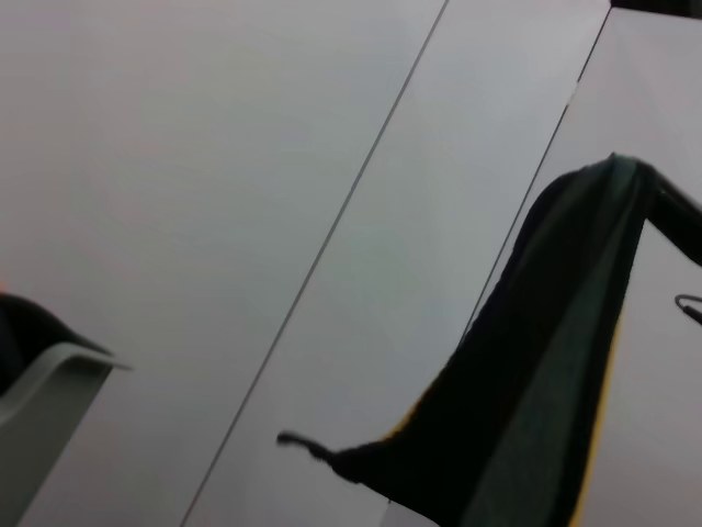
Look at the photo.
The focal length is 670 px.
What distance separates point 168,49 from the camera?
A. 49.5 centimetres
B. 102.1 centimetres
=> A. 49.5 centimetres
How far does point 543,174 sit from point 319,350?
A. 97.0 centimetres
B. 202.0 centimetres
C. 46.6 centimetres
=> C. 46.6 centimetres
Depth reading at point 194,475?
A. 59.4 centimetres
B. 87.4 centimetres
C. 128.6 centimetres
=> A. 59.4 centimetres
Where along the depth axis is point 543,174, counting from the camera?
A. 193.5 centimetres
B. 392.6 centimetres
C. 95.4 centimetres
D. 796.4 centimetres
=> C. 95.4 centimetres
